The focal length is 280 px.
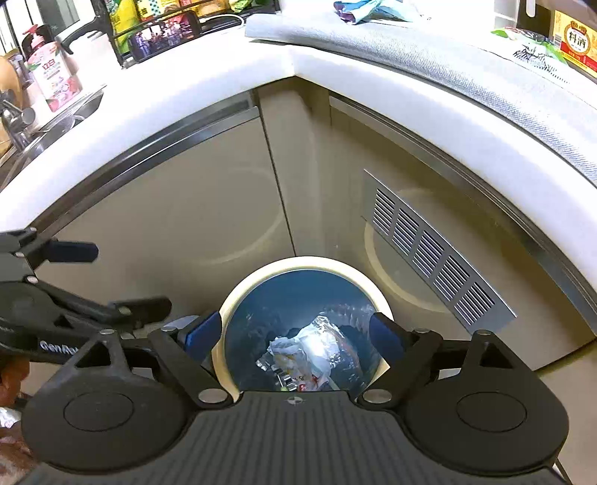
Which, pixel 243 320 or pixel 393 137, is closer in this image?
pixel 393 137

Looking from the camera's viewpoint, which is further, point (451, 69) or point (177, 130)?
point (177, 130)

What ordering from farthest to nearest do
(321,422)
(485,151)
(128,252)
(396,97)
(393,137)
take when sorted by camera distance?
(128,252)
(393,137)
(396,97)
(485,151)
(321,422)

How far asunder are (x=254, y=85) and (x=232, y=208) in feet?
0.646

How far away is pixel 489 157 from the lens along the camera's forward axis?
0.148 m

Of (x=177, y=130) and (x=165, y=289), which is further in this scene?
(x=165, y=289)

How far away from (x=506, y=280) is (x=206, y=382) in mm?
249

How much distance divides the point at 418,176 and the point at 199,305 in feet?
1.506

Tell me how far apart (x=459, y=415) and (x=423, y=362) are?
0.026 meters

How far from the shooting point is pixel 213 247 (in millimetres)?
450

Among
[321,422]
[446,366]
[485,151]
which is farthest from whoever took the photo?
[485,151]

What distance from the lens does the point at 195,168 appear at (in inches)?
12.82

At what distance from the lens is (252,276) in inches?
19.59

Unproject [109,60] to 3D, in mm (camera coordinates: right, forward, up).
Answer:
(-540, 504, 531)

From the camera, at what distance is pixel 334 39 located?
20.8cm

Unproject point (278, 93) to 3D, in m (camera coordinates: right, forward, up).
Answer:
(-0.032, 0.341, 0.215)

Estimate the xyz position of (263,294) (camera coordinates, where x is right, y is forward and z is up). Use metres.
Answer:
(-0.074, 0.541, -0.086)

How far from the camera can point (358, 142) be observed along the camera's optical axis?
327mm

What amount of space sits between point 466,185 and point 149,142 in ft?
1.005

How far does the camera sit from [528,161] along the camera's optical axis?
0.398 ft

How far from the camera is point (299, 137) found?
1.400 ft

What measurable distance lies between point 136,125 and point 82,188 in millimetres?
87

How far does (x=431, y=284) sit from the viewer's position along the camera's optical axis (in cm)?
32.5
